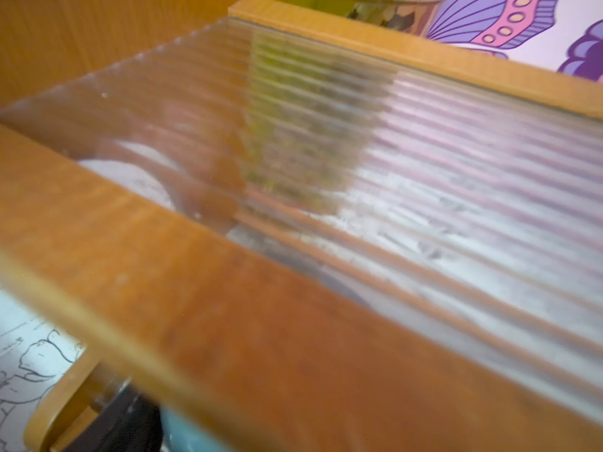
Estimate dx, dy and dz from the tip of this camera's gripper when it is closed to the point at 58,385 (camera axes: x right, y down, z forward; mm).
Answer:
(-107, 23, 15)

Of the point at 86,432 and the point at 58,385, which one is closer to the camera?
the point at 86,432

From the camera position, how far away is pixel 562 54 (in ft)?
1.098

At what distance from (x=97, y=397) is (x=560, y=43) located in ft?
1.773

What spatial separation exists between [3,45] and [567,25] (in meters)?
0.485

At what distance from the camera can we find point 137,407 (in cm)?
6.6

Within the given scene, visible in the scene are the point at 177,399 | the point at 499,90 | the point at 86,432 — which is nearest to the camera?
the point at 177,399

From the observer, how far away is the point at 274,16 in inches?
4.47

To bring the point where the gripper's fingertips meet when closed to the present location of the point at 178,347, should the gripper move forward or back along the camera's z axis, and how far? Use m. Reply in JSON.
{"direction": "back", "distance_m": 0.062}

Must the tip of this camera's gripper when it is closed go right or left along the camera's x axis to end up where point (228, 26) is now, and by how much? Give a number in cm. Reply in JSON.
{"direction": "left", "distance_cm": 2.1}

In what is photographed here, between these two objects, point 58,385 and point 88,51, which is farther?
point 58,385

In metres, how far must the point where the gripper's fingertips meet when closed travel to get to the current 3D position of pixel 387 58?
0.123

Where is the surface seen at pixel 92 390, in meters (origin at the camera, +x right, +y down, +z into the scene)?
(-0.113, 0.083, 0.125)

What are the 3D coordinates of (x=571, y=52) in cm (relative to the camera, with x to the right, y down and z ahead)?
(30.9, -18.8, 33.1)

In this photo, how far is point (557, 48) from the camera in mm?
333

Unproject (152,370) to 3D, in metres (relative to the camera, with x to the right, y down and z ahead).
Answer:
(-0.020, 0.018, 0.031)

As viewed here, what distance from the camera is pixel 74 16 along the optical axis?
0.059m

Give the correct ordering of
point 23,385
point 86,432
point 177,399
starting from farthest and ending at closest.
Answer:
1. point 23,385
2. point 86,432
3. point 177,399

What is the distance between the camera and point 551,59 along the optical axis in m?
0.341

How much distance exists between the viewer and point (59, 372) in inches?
5.61

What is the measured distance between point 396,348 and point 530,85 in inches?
4.48

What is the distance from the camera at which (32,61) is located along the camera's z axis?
0.053 metres

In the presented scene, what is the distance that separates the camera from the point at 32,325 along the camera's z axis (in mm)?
153

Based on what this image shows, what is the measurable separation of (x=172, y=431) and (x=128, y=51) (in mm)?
108

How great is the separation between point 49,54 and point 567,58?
0.487m

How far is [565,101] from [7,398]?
296 mm
